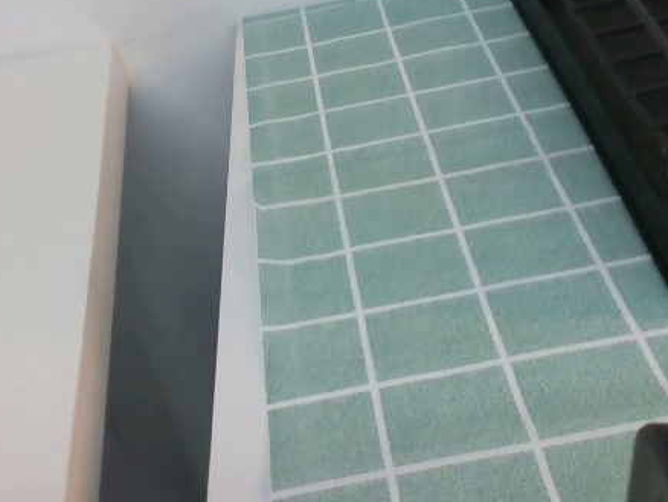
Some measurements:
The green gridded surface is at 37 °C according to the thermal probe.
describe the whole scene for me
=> A pale green surface with a white grid pattern fills most of the view. On the left there's a white ledge with a shadowed grey gap beside it. A dark slatted or grid-like item sits at the upper right, and a bit of something dark pokes in at the lower right edge.
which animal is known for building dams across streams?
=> Beavers are known for building dams across streams.
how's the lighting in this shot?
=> It's bright and washed out toward the upper left, with the gap on the left in shadow.
farther from camera: pixel (2, 197) or the spot at (435, 263)?
=> pixel (2, 197)
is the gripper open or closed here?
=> Can't tell from this view.
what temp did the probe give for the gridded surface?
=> 37 °C
Which is nearer to the camera, would you say: pixel (641, 412) or pixel (192, 41)?
=> pixel (641, 412)
